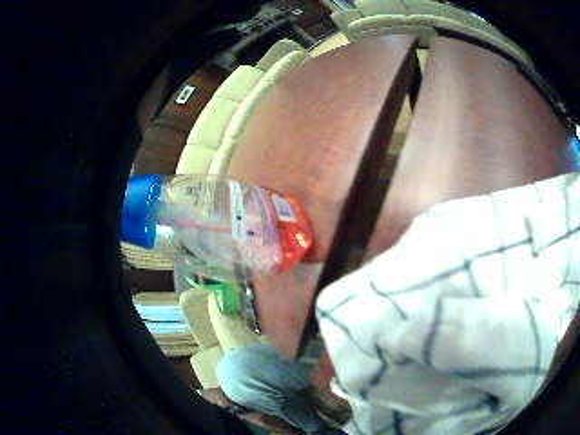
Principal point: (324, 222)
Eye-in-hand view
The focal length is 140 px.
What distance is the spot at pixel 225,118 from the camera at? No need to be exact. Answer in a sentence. Along the camera's viewing axis, the spot at pixel 225,118 is 564mm out.
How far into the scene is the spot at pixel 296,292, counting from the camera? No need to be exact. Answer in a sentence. Relative to the camera, the spot at pixel 296,292 sits at a depth of 143mm.
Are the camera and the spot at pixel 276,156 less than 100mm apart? no
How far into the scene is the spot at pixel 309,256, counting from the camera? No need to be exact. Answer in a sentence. The camera is separated from the spot at pixel 309,256 by 135mm.
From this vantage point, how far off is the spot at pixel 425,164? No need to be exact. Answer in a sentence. The distance between the lens and the spot at pixel 425,164 is 89mm.
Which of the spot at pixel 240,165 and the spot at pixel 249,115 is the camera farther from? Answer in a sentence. Given the spot at pixel 240,165 and the spot at pixel 249,115, the farther one from the lens is the spot at pixel 249,115.
